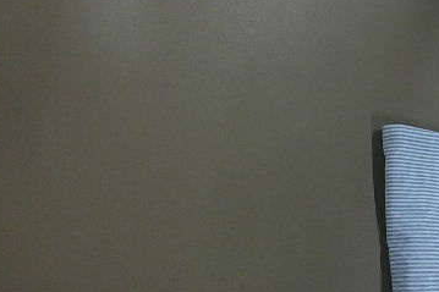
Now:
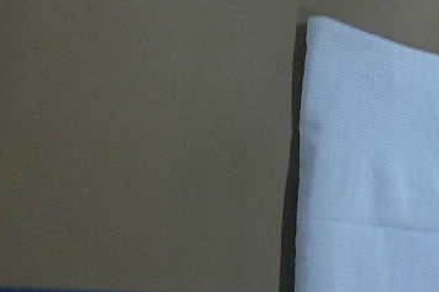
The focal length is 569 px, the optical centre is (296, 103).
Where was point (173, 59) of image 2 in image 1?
[259, 193]
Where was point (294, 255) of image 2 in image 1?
out of view
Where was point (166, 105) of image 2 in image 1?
[258, 243]
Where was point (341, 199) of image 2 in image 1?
out of view
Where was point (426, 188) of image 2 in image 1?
out of view
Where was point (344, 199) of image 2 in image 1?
out of view
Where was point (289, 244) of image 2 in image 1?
out of view
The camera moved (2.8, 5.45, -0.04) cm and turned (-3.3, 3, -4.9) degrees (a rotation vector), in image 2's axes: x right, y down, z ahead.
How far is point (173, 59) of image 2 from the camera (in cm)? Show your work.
Match in image 1: (259, 193)
Lens distortion: small
With the camera's turn undone = (259, 193) rotated by (3.3, -3, 4.9) degrees = (223, 155)
Shift in y = 155 - 59 = 96 px
Pixels from centre = 155 - 103 = 52 px
Depth = (focal length * move down - pixels from centre * move ahead) / shift = (569 * 5.45 - 52 * (-0.04)) / 96 = (3101.05 - (-2.08)) / 96 = 3103.13 / 96 = 32.3 cm
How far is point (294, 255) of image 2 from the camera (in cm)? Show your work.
Match in image 1: out of view, so can't triangulate
Depth ~ 34.1 cm
